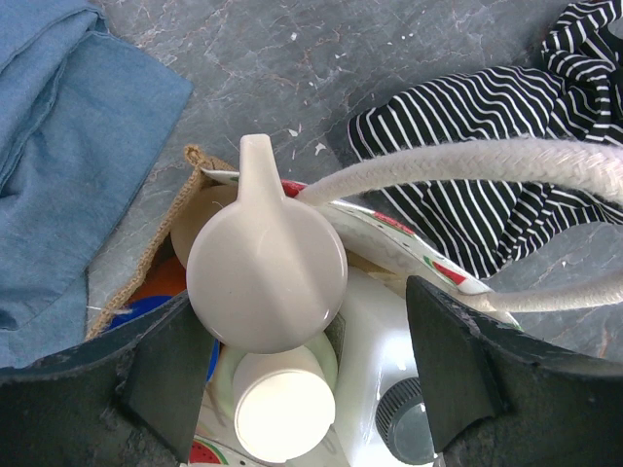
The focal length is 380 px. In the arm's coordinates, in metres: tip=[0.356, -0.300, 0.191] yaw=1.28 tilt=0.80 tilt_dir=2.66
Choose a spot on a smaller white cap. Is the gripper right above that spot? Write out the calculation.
Smaller white cap: at (283, 403)
Going straight down, the gripper lands at: (311, 281)
Offset right in the image ≈ -0.009 m
Offset up in the image ≈ -0.060 m
Image right, in the arm's axes = (cos(yaw), sin(yaw)) = (cos(1.28), sin(1.28)) = (0.287, 0.958)
Image up, in the arm's axes = (-sin(yaw), cos(yaw)) = (-0.958, 0.287)
Move = offset right × image right + offset up × image up = -0.009 × (0.287, 0.958) + (-0.060) × (-0.958, 0.287) = (0.055, -0.026) m
Target = tip + move = (0.356, -0.300) + (0.055, -0.026) = (0.411, -0.326) m
Distance to move = √(0.055² + (-0.026)²) = 0.061 m
Lined up (within 0.02 m)? 0.061 ≥ 0.02, so no
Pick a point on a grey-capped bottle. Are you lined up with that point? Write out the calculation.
Grey-capped bottle: at (409, 428)
Going straight down, the gripper lands at: (311, 281)
Offset right in the image ≈ 0.041 m
Offset up in the image ≈ -0.065 m
Image right, in the arm's axes = (cos(yaw), sin(yaw)) = (cos(1.28), sin(1.28)) = (0.287, 0.958)
Image up, in the arm's axes = (-sin(yaw), cos(yaw)) = (-0.958, 0.287)
Move = offset right × image right + offset up × image up = 0.041 × (0.287, 0.958) + (-0.065) × (-0.958, 0.287) = (0.074, 0.021) m
Target = tip + move = (0.356, -0.300) + (0.074, 0.021) = (0.430, -0.279) m
Distance to move = √(0.074² + 0.021²) = 0.077 m
Lined up (within 0.02 m)? 0.077 ≥ 0.02, so no
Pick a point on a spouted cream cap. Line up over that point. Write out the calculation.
Spouted cream cap: at (265, 273)
Going straight down, the gripper lands at: (311, 281)
Offset right in the image ≈ -0.020 m
Offset up in the image ≈ 0.012 m
Image right, in the arm's axes = (cos(yaw), sin(yaw)) = (cos(1.28), sin(1.28)) = (0.287, 0.958)
Image up, in the arm's axes = (-sin(yaw), cos(yaw)) = (-0.958, 0.287)
Move = offset right × image right + offset up × image up = -0.020 × (0.287, 0.958) + 0.012 × (-0.958, 0.287) = (-0.017, -0.016) m
Target = tip + move = (0.356, -0.300) + (-0.017, -0.016) = (0.339, -0.316) m
Distance to move = √((-0.017)² + (-0.016)²) = 0.023 m
Lined up to begin with (within 0.02 m)? 0.023 ≥ 0.02, so no
